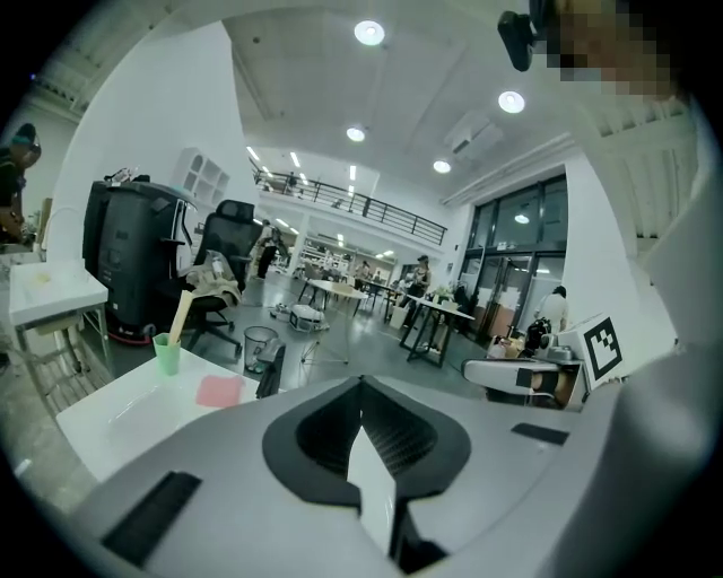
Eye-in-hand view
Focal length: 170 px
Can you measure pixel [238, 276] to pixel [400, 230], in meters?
5.84
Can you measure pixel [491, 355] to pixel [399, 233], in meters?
4.98
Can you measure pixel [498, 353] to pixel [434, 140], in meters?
5.81
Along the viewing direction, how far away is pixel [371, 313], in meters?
4.05
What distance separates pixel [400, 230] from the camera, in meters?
6.06
